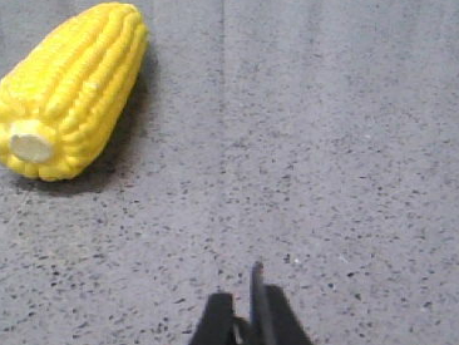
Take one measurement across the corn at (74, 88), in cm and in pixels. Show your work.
Physical span ≈ 4.9 cm
Edges: (20, 61), (121, 112)
Span in pixels = sqrt((121 - 20)^2 + (112 - 61)^2) = 113 px
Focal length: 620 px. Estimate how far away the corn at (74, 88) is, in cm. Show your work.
Distance = focal length * physical span / span in pixels = 620 * 4.9 / 113 = 26.9 cm
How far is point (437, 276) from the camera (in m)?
0.226
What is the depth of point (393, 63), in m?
0.402
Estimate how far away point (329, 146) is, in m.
0.306
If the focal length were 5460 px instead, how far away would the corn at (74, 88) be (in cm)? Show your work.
Distance = focal length * physical span / span in pixels = 5460 * 4.9 / 113 = 236.8 cm
